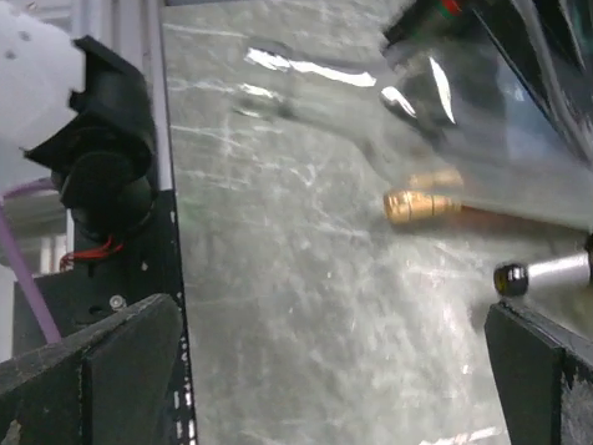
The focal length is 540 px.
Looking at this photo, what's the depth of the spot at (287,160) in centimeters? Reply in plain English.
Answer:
It's roughly 51.3 cm from the lens.
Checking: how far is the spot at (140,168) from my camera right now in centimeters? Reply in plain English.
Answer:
The camera is 38.5 cm from the spot at (140,168).
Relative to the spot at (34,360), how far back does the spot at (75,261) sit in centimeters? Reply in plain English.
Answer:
Estimated 34.7 cm.
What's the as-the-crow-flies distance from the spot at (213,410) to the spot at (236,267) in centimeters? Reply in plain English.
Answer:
It's about 11.7 cm.
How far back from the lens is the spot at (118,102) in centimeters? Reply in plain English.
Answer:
36.1 cm, roughly.
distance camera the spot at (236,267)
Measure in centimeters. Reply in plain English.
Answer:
Its depth is about 45.6 cm.
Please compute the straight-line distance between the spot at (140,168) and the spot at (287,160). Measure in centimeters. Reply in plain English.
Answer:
I get 16.3 cm.
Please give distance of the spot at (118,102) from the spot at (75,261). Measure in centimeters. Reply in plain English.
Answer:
Best guess: 15.2 cm.
